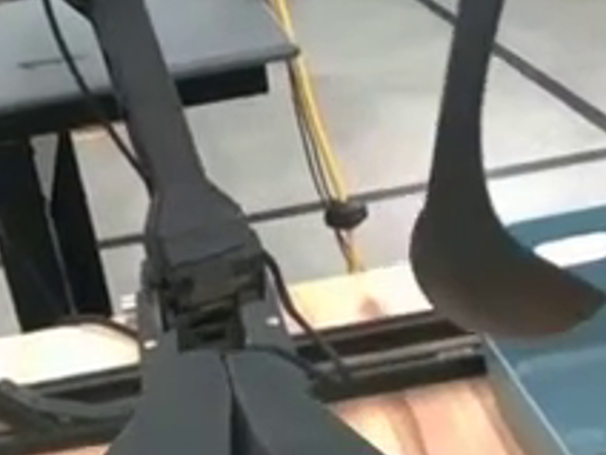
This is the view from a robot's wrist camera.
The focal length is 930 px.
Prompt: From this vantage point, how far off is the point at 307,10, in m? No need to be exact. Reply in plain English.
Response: From where the picture was taken, the point at 307,10 is about 5.19 m away.

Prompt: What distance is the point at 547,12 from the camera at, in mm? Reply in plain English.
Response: The estimated depth of the point at 547,12 from the camera is 4473 mm.

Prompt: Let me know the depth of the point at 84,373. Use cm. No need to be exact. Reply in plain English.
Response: In camera coordinates, the point at 84,373 has a depth of 75 cm.

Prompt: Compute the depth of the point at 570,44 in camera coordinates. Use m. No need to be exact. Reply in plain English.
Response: Seen from the camera, the point at 570,44 lies at a depth of 4.06 m.

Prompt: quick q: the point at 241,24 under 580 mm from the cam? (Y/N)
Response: N.

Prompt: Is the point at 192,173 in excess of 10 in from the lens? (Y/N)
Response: Y.

